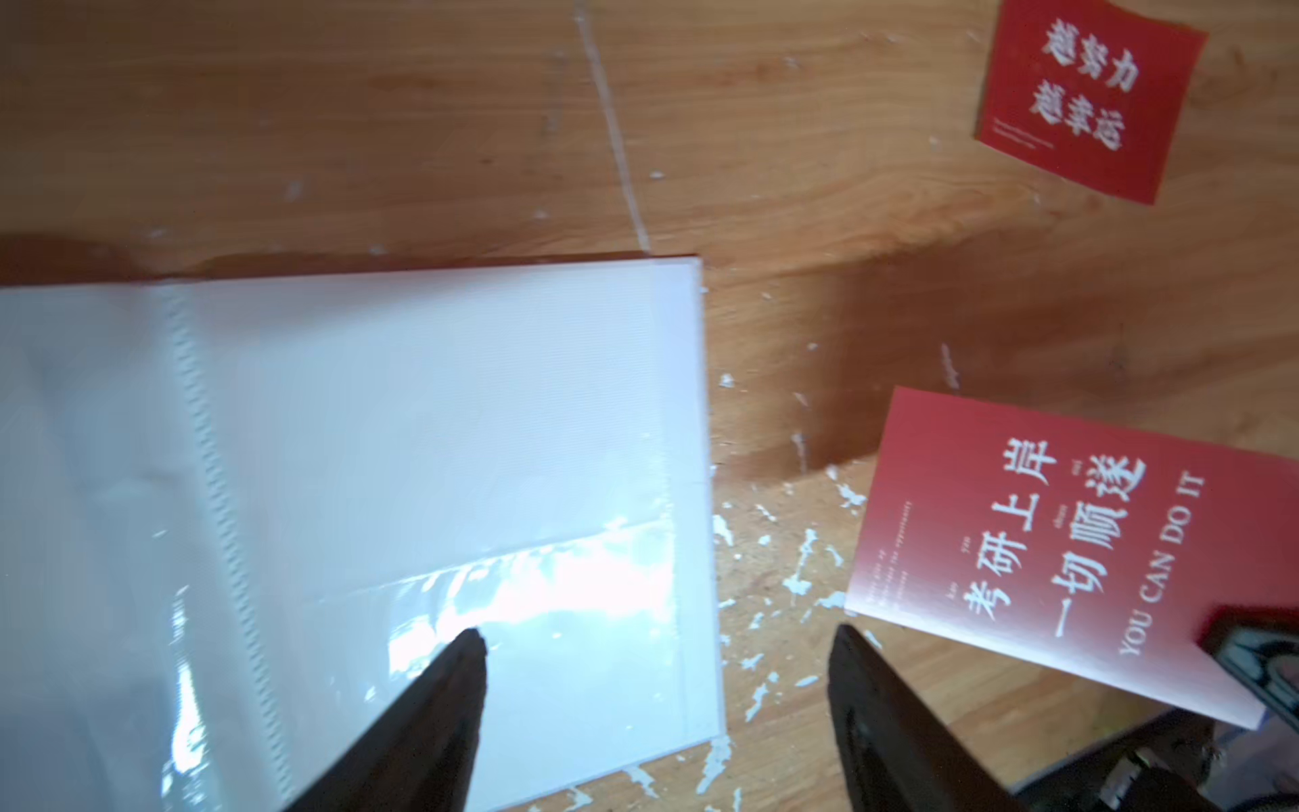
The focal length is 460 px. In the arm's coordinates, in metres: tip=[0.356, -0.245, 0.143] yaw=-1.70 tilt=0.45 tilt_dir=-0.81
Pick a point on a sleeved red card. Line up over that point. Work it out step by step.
Sleeved red card: at (1062, 543)
Where the gripper would land: (575, 482)
Error right in the image ≈ 0.179 m
Error up in the image ≈ -0.014 m
Image right, in the arm's axes = (cos(yaw), sin(yaw)) = (cos(-1.70), sin(-1.70)) = (-0.129, -0.992)
Image up, in the arm's axes = (-sin(yaw), cos(yaw)) = (0.992, -0.129)
Move = error right × image right + error up × image up = 0.179 × (-0.129, -0.992) + (-0.014) × (0.992, -0.129) = (-0.037, -0.176) m
Goal = tip + move = (0.356, -0.245) + (-0.037, -0.176) = (0.319, -0.421) m
Length of the move = √((-0.037)² + (-0.176)²) = 0.180 m
Lined up already (within 0.02 m)? 0.180 ≥ 0.02, so no
